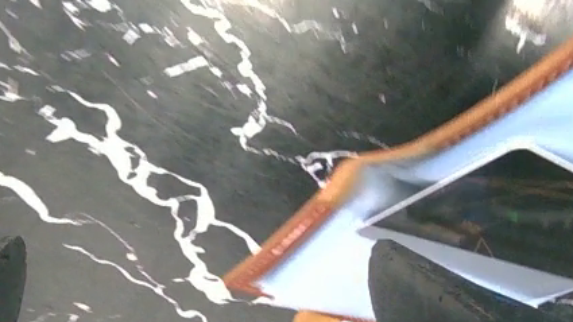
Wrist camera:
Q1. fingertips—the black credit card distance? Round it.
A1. 8 cm

